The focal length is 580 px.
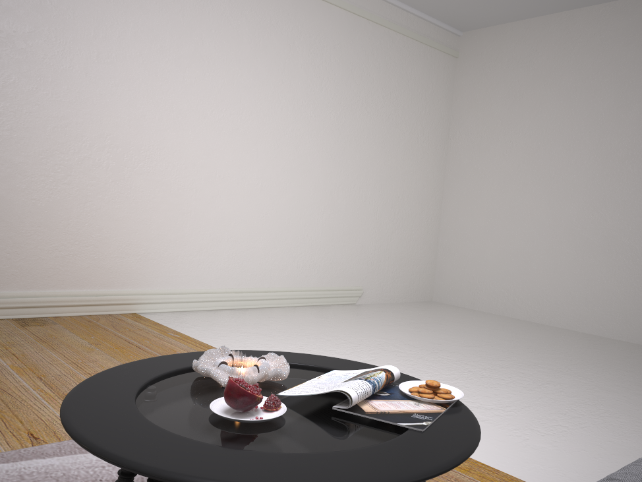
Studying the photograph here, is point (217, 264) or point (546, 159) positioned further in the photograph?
point (546, 159)

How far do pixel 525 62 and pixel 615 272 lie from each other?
2.43 m

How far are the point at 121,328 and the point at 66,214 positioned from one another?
0.92 meters

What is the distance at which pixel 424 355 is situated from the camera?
4007 millimetres

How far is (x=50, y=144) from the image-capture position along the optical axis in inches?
162

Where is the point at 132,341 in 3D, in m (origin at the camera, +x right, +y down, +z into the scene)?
(-1.17, 0.62, 3.69)

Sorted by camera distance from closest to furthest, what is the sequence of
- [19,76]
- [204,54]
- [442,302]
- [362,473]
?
1. [362,473]
2. [19,76]
3. [204,54]
4. [442,302]

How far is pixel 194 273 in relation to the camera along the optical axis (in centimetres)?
490

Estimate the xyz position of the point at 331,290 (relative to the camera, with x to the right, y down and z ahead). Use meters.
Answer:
(0.11, 0.50, 5.91)

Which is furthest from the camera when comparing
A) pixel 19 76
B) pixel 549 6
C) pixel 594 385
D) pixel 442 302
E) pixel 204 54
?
pixel 442 302

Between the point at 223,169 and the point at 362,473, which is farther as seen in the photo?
the point at 223,169

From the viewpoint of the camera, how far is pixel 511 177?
247 inches

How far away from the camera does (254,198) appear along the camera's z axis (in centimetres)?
522

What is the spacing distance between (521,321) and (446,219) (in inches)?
61.2

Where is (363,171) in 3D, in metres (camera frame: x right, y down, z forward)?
(0.44, -0.72, 6.06)

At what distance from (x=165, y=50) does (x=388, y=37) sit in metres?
2.55

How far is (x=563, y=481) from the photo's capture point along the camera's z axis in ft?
6.95

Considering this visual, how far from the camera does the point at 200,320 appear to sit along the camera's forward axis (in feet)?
15.1

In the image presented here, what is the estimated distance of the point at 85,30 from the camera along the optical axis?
4189 mm

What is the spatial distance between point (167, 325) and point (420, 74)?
13.1ft

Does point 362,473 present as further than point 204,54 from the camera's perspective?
No

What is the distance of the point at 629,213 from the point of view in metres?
5.31

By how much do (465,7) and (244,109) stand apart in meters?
2.73
